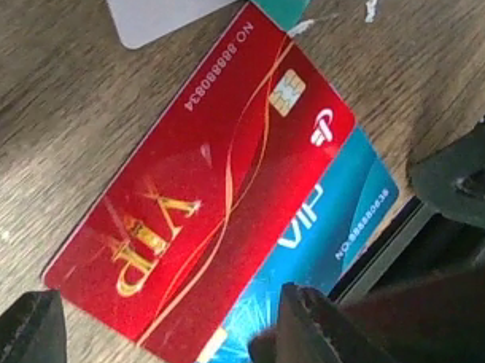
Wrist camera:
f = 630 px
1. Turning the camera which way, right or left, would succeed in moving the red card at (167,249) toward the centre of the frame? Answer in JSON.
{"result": "left"}
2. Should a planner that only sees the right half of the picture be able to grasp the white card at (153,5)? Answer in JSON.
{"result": "no"}
